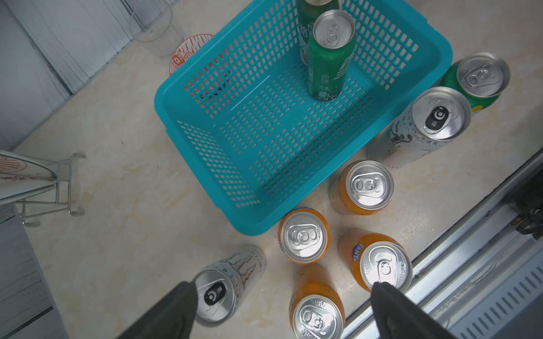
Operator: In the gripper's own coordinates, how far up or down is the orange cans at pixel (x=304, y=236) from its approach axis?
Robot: 6.8cm down
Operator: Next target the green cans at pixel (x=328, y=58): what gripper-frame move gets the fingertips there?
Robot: 6.9cm to the right / 10.6cm up / 22.9cm forward
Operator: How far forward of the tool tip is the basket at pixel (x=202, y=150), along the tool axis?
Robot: 21.8cm
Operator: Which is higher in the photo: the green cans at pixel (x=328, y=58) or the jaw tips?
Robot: the green cans at pixel (x=328, y=58)
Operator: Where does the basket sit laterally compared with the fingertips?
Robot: 11.5cm to the left
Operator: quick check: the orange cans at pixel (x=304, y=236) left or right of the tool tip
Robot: right
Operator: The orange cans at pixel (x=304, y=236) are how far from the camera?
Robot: 21.9cm
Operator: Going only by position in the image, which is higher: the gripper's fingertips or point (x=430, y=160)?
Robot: point (x=430, y=160)
